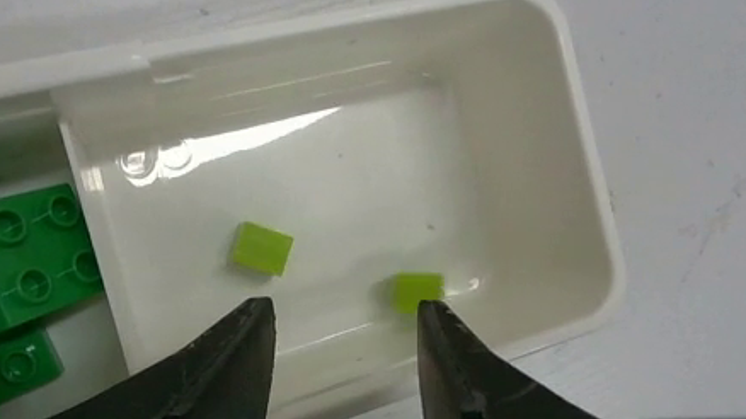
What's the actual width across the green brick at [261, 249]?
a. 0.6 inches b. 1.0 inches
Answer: a
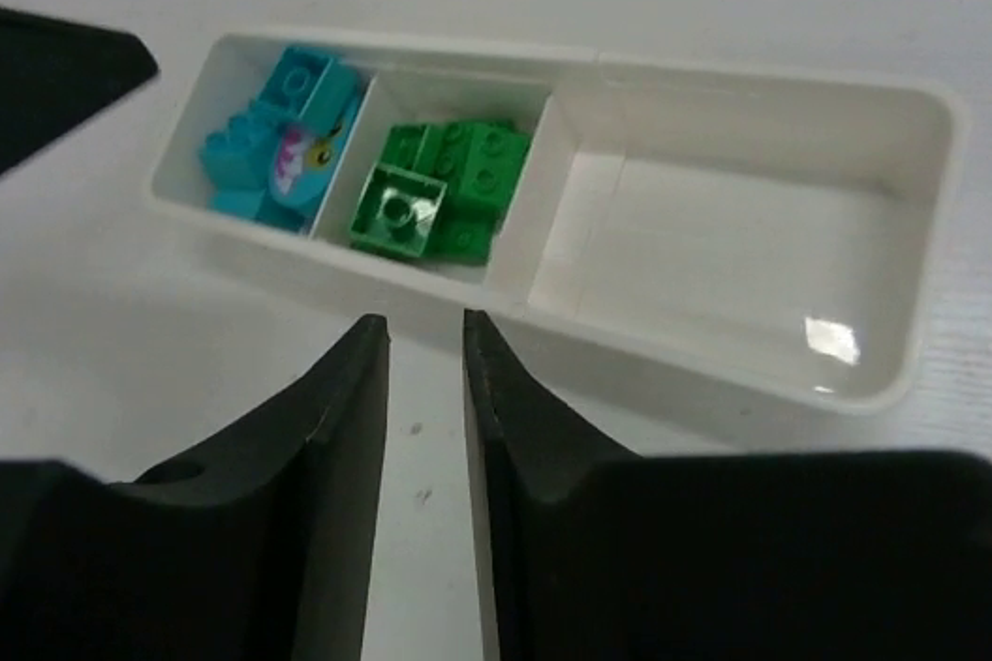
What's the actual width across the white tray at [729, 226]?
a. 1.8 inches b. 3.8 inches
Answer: b
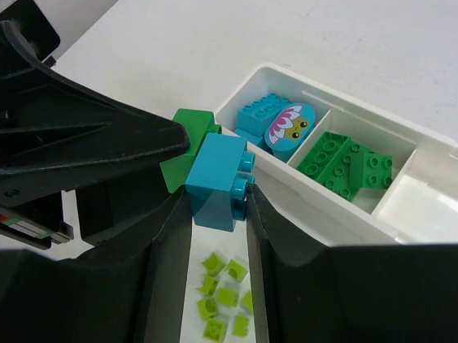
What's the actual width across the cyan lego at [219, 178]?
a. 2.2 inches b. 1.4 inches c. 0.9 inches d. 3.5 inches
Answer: c
